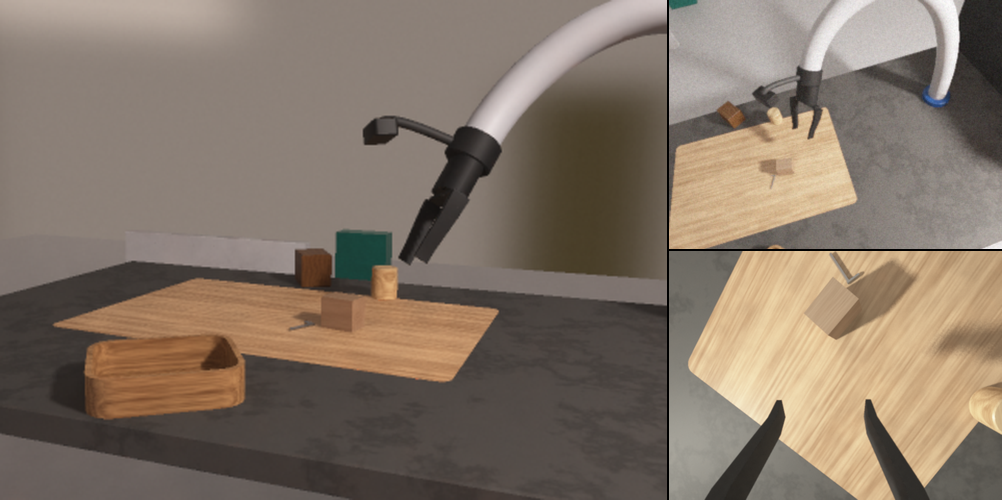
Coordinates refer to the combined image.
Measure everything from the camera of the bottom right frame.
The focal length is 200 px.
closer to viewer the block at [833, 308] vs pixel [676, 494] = block at [833, 308]
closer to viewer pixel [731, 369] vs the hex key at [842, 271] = hex key at [842, 271]
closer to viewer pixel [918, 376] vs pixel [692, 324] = pixel [918, 376]
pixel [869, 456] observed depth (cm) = 24.4
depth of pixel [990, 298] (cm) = 20.8
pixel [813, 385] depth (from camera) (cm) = 25.3
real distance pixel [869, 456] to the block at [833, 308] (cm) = 17.6
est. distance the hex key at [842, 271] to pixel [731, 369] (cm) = 19.3
